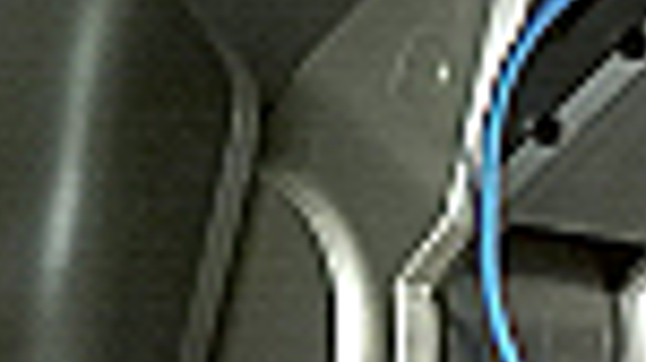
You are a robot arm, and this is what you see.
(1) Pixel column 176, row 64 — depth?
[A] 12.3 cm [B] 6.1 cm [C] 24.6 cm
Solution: [C] 24.6 cm
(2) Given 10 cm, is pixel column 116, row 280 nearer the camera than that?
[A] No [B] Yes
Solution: [A] No
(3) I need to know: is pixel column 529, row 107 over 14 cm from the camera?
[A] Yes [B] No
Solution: [A] Yes
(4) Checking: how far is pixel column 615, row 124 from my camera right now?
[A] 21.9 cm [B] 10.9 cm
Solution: [A] 21.9 cm
